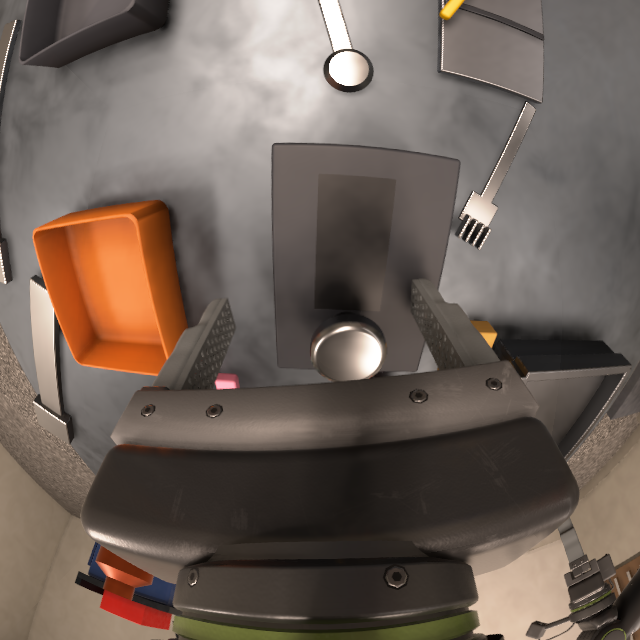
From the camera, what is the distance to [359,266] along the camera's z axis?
0.153 m

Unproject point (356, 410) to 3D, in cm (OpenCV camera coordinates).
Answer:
(0.8, 2.1, 6.8)

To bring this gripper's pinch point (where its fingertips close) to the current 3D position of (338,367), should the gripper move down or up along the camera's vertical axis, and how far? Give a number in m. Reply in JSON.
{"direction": "down", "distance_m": 0.032}

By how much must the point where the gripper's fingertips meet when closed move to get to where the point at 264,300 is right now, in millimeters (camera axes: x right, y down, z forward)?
(-47, -8, 91)

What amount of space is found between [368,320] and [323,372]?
0.034 metres

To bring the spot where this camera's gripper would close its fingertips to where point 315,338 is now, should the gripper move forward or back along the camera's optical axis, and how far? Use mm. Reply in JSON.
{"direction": "back", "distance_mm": 20}

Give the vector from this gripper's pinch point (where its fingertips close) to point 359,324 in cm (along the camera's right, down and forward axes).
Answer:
(1.8, 1.0, -2.5)

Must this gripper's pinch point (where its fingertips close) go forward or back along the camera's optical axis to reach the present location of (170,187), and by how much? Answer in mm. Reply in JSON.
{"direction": "forward", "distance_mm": 40}

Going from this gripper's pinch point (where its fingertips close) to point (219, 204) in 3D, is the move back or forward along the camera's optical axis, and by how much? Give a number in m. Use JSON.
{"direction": "forward", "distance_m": 0.049}

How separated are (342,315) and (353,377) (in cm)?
3.3

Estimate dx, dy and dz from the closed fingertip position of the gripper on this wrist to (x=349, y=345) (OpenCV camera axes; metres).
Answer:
(0.013, 0.020, -0.022)

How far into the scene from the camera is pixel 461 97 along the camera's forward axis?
164 millimetres

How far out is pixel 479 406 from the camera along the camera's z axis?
0.208 ft

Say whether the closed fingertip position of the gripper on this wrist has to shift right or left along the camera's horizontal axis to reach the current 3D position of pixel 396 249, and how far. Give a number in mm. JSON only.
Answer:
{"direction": "right", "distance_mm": 38}

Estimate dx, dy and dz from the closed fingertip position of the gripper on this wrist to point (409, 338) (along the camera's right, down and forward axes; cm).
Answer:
(5.2, 1.9, 1.2)

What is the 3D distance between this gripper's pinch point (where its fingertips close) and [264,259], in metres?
0.093

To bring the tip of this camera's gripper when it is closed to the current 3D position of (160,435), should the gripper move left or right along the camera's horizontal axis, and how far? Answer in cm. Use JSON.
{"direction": "left", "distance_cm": 4.0}

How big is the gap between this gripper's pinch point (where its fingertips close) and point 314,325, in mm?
15

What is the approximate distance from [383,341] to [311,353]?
3.5 cm

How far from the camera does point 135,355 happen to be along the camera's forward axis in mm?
255
